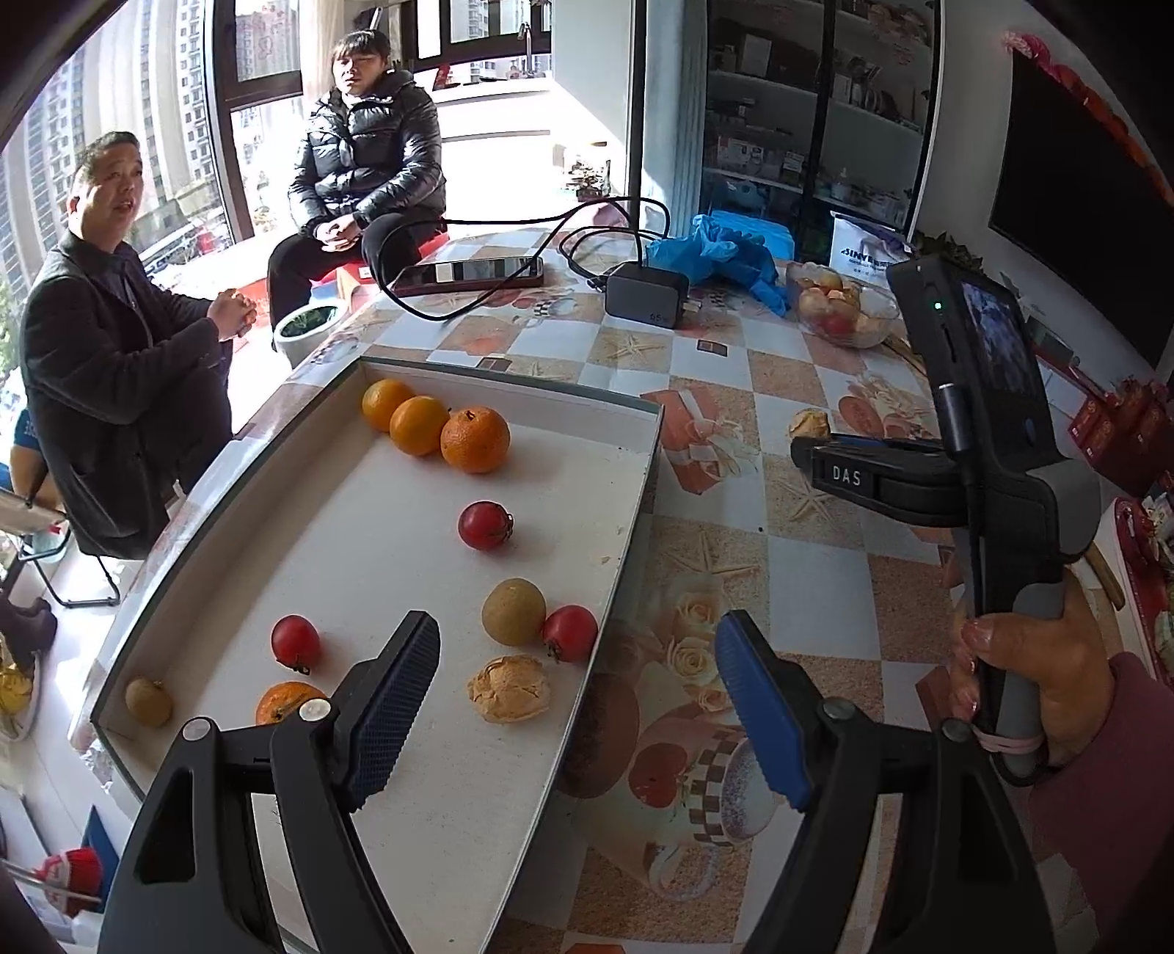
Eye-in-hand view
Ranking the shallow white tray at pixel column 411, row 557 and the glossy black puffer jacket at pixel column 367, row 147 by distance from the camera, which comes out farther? The glossy black puffer jacket.
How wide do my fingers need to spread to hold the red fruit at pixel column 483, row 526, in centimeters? 2.4 cm.
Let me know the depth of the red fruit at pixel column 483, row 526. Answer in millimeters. 200 mm.
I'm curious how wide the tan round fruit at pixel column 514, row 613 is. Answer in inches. 1.0 in.
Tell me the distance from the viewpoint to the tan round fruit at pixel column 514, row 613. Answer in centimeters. 17.0 cm.
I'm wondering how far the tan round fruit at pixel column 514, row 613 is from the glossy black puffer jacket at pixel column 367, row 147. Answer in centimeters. 139.3 cm.
